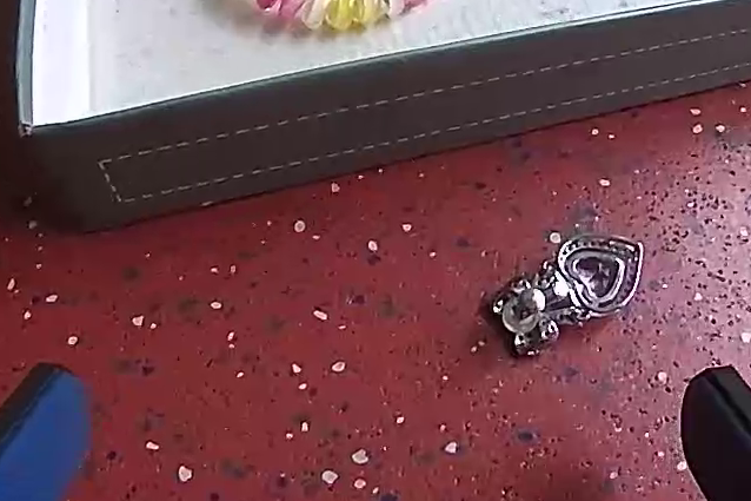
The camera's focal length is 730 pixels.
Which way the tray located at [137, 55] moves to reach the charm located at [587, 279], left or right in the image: right.
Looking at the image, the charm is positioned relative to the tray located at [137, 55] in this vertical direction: down.
